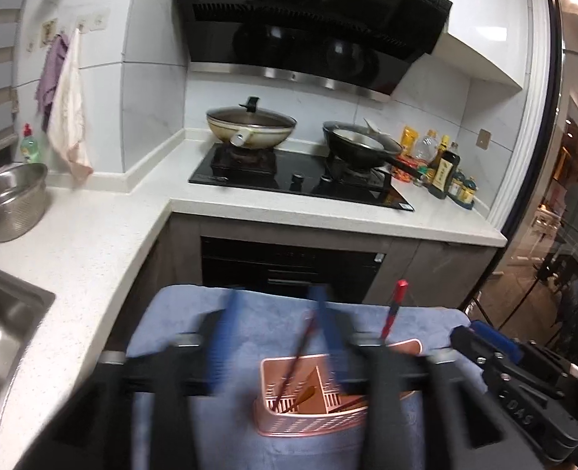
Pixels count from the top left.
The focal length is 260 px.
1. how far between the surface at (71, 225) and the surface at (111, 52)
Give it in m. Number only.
0.433
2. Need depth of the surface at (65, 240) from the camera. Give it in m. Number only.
0.401
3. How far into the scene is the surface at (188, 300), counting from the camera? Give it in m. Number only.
0.447
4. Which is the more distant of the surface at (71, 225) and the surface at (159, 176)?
surface at (159, 176)
